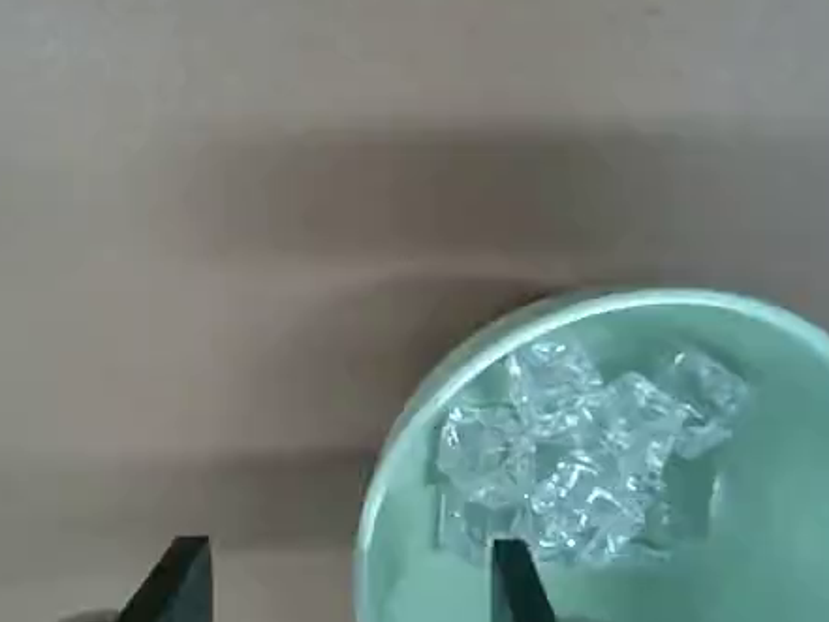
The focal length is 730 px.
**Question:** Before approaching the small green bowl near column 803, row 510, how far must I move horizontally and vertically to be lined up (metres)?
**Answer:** Right 0.104 m / up 0.007 m.

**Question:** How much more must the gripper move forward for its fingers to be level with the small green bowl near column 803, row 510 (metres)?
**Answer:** 0.015 m.

